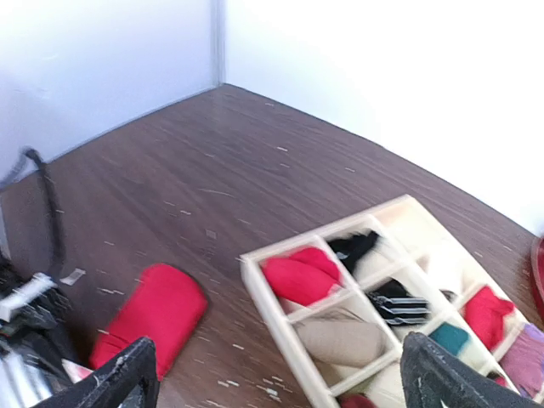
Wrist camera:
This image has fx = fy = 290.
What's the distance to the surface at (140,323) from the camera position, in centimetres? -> Close to 27.9 centimetres.
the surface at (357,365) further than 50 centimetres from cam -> no
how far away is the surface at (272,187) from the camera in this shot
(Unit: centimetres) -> Looks like 47.7 centimetres.
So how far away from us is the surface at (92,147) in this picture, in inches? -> Approximately 21.3 inches.
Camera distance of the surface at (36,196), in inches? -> Somewhere near 16.5 inches.
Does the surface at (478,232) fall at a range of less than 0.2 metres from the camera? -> no
